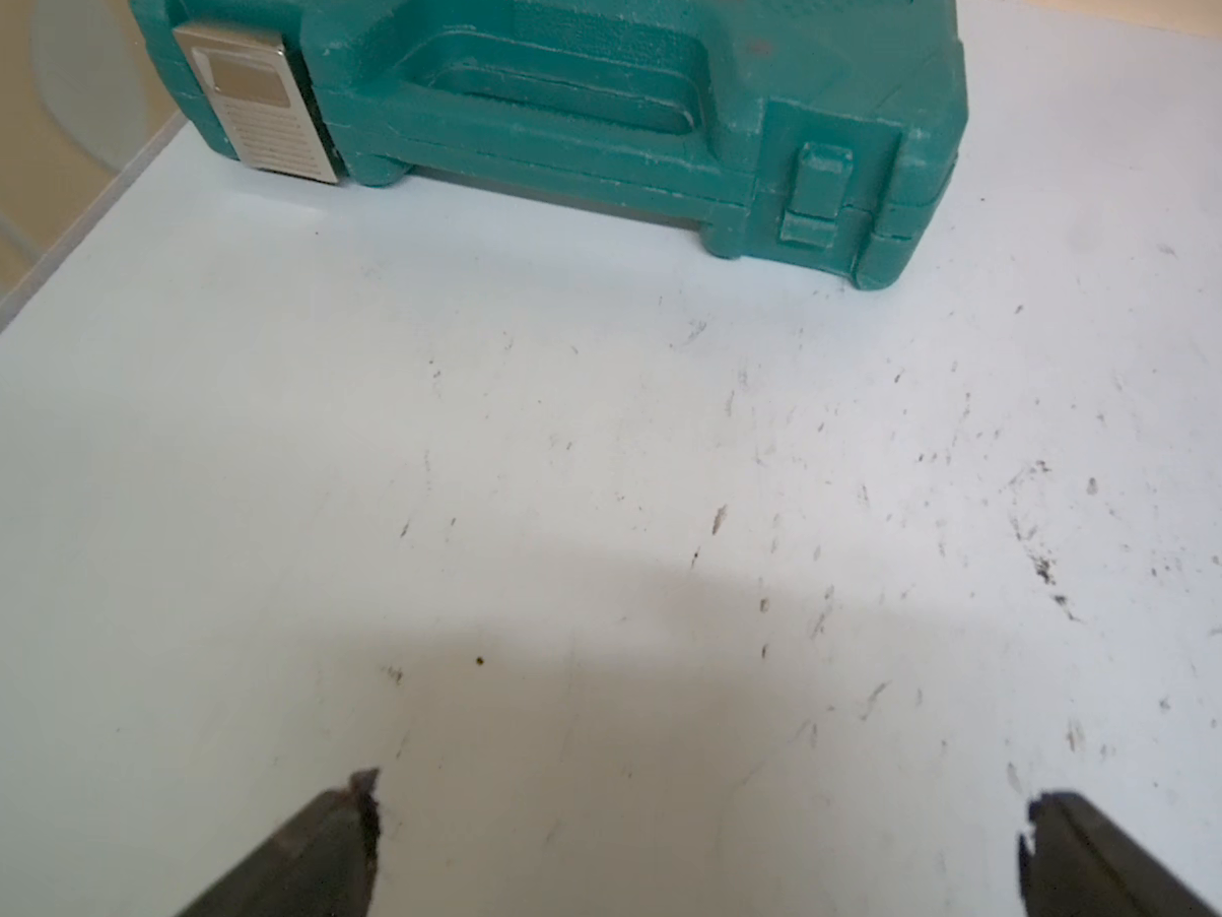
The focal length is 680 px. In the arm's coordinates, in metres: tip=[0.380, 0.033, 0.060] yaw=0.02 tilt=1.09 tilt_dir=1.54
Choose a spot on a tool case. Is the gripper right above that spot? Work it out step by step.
Tool case: pixel (550, 78)
Where the gripper would land: (676, 866)
Offset right in the picture ≈ -0.048 m
Offset up in the picture ≈ 0.203 m
Picture right, in the arm's axes = (cos(yaw), sin(yaw)) = (cos(0.02), sin(0.02)) = (1.000, 0.020)
Picture up, in the arm's axes = (-sin(yaw), cos(yaw)) = (-0.020, 1.000)
Move = offset right * picture right + offset up * picture up = -0.048 * (1.000, 0.020) + 0.203 * (-0.020, 1.000) = (-0.052, 0.202) m
Goal = tip + move = (0.380, 0.033) + (-0.052, 0.202) = (0.328, 0.235) m
Length of the move = sqrt((-0.052)^2 + 0.202^2) = 0.209 m
Lined up (within 0.02 m)? 0.209 >= 0.02, so no
